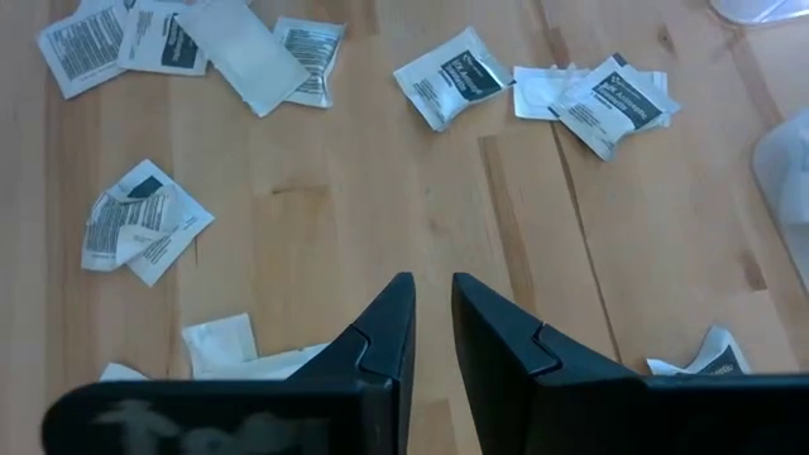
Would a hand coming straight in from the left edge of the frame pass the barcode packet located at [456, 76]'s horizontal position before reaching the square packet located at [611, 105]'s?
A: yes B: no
A
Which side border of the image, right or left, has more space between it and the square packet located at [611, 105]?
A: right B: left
B
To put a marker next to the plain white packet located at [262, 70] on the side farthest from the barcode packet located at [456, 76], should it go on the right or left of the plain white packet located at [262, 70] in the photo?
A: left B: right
A
